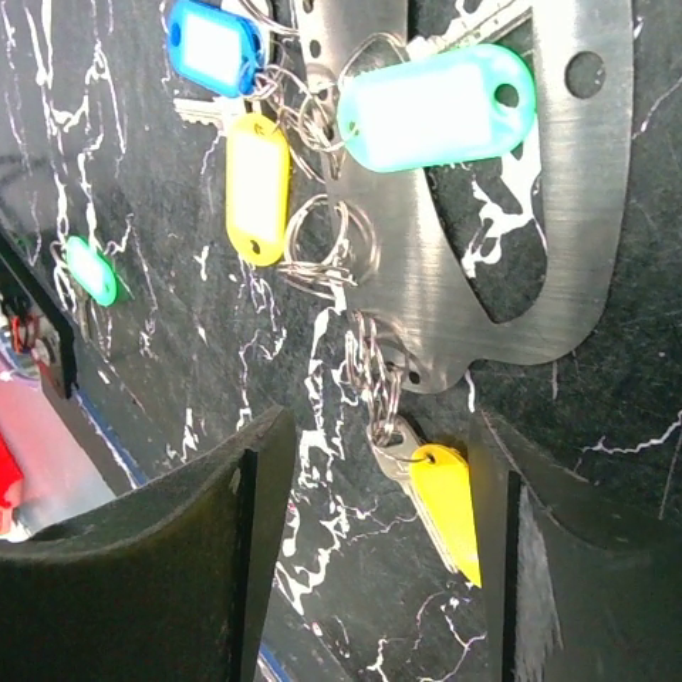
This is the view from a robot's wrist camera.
Does the yellow-tagged key at (x=446, y=503) have to shift right or left so it's in the horizontal middle of the photo?
Left.

To line up with the blue tag at (x=210, y=47), should the gripper sidestep left or right?
Left.

Would the yellow tag at (x=256, y=186) need to be moved right to sit directly in line with the unmoving gripper?
Yes.

In terms of the image's left and right, which way does the pale green tag at (x=436, y=107) go to reach the yellow tag at (x=256, y=186)?
Left.

If the robot picked up the yellow-tagged key at (x=446, y=503) and carried it over to the pale green tag at (x=436, y=107), would it move up or down in the image?
Up.

